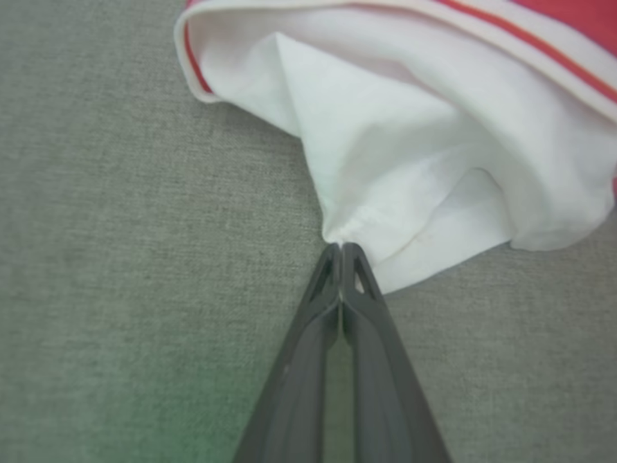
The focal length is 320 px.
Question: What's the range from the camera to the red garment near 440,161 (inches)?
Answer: 3.8 inches

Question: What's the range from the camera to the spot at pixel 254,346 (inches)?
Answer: 3.6 inches

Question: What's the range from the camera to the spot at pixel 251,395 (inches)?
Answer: 3.5 inches

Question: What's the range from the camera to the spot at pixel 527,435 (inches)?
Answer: 3.4 inches

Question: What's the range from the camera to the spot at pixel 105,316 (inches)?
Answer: 3.6 inches

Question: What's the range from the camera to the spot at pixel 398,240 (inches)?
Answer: 4.0 inches

